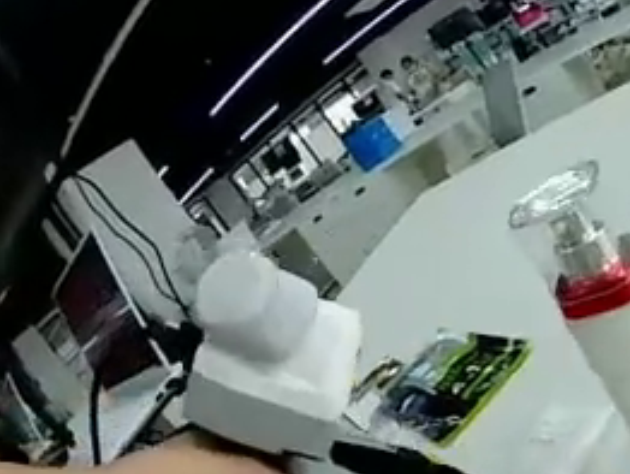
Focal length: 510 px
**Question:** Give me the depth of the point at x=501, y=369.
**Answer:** Depth: 388 mm.

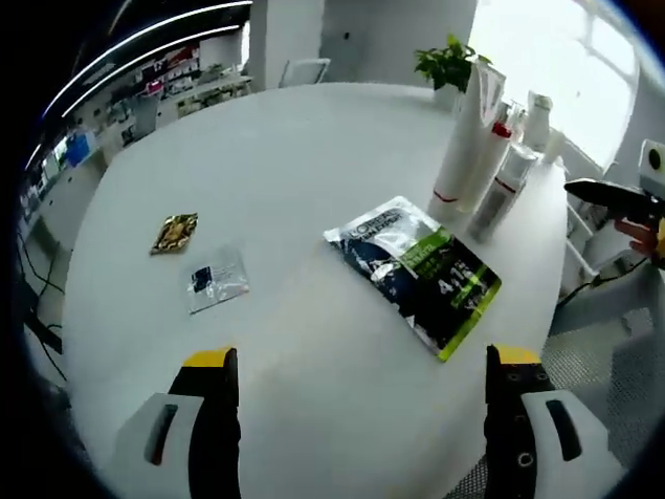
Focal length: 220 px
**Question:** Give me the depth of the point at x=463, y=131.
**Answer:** Depth: 155 mm.

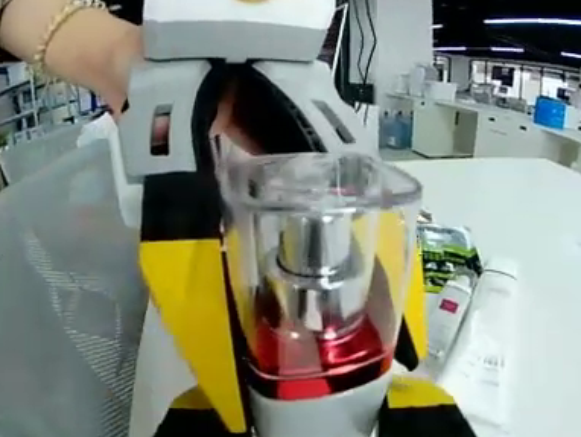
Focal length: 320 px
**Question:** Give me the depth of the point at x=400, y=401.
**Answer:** Depth: 81 mm.

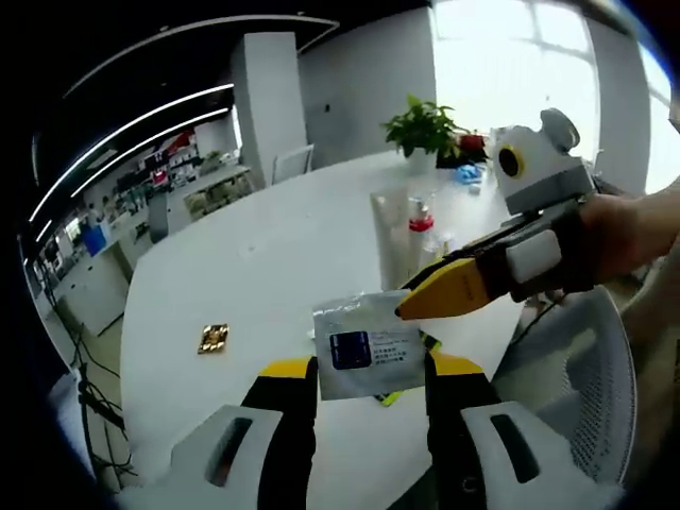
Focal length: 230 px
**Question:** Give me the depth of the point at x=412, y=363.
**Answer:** Depth: 115 mm.

